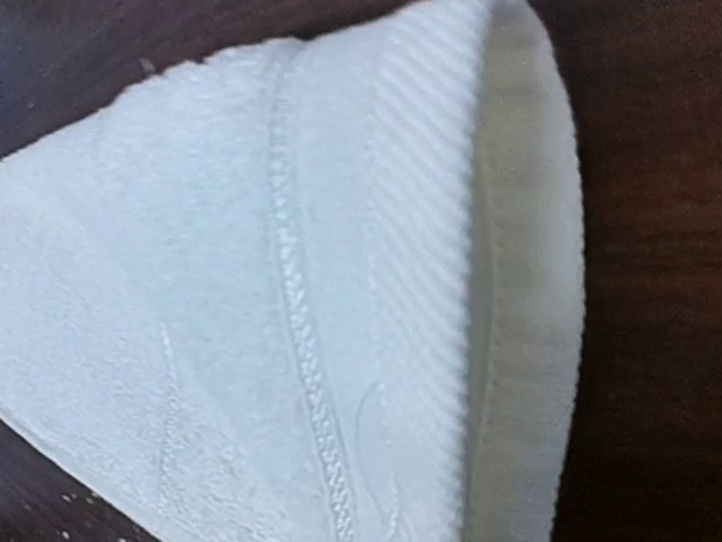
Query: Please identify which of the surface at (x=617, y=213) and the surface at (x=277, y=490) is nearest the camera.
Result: The surface at (x=617, y=213), it seems.
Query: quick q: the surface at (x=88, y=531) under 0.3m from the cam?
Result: Yes
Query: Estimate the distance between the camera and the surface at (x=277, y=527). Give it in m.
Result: The surface at (x=277, y=527) sits about 0.114m away.
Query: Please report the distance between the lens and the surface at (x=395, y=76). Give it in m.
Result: Approximately 0.083m.
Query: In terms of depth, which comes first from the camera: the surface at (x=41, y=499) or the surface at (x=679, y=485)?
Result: The surface at (x=679, y=485) is the nearer one.
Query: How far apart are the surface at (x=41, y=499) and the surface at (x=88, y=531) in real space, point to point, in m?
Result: I'd say 0.051m.
